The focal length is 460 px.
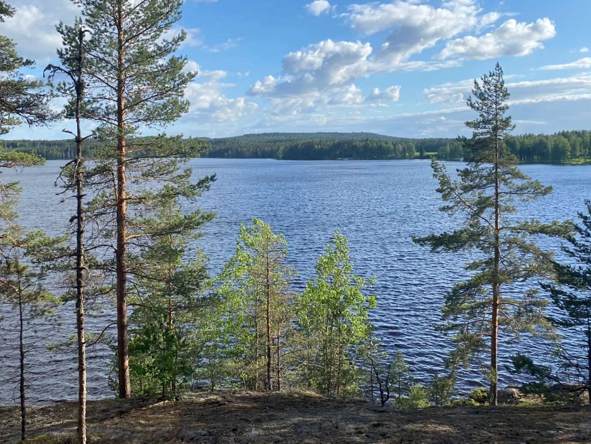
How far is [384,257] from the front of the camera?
3633 cm

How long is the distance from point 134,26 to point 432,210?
47.4 m

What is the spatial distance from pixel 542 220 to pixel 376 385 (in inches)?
1197

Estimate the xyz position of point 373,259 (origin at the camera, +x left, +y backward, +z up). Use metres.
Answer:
(-5.95, -35.55, -2.88)

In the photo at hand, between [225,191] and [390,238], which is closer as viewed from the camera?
[390,238]

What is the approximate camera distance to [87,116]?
39.7ft

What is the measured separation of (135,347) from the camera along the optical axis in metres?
13.1

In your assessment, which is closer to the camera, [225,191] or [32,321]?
[32,321]

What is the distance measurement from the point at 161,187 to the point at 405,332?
16.4 meters

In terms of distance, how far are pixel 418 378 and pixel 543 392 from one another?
22.6ft

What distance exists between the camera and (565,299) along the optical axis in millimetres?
14846

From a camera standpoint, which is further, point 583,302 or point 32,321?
point 32,321

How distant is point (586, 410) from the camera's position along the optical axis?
41.0 ft

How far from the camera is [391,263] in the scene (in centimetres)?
3506

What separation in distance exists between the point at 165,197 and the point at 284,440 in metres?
7.46

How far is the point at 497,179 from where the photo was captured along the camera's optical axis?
17.2 m

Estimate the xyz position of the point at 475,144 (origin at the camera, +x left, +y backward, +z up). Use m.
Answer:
(-6.76, -17.42, 2.89)

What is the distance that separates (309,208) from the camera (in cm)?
5783

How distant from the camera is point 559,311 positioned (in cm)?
2581

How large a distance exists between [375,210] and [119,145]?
1832 inches

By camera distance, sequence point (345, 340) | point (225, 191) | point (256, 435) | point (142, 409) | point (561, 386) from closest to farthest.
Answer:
1. point (256, 435)
2. point (142, 409)
3. point (561, 386)
4. point (345, 340)
5. point (225, 191)

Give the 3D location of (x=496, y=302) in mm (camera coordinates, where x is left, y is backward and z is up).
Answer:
(-7586, -17590, -3023)

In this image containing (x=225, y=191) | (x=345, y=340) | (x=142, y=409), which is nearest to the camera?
(x=142, y=409)
